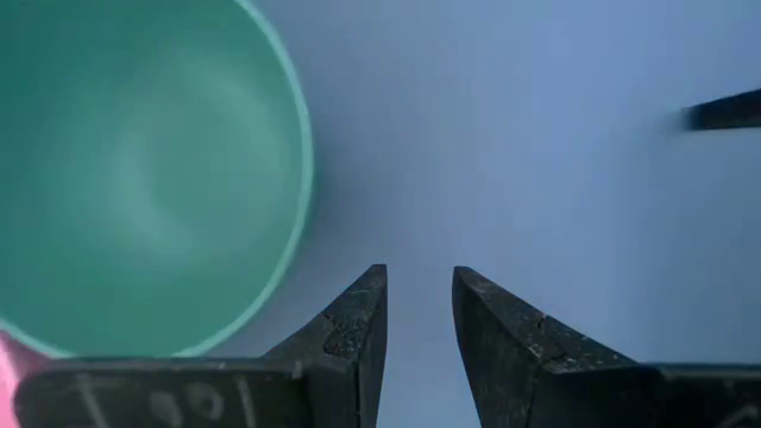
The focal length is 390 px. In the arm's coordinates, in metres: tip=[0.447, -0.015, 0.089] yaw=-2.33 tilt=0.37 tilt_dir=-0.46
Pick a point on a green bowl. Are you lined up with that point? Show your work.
Green bowl: at (144, 168)
Spot straight below the gripper: (421, 248)
Gap right in the image ~ -0.150 m
Gap up in the image ~ 0.043 m
Image right, in the arm's axes = (cos(yaw), sin(yaw)) = (cos(-2.33), sin(-2.33)) = (-0.688, -0.725)
Image up, in the arm's axes = (-sin(yaw), cos(yaw)) = (0.725, -0.688)
Move = gap right * image right + gap up * image up = -0.150 * (-0.688, -0.725) + 0.043 * (0.725, -0.688) = (0.134, 0.079) m
Goal = tip + move = (0.447, -0.015) + (0.134, 0.079) = (0.581, 0.064) m
Length of the move = sqrt(0.134**2 + 0.079**2) = 0.156 m
Lined up (within 0.02 m)? 0.156 >= 0.02, so no
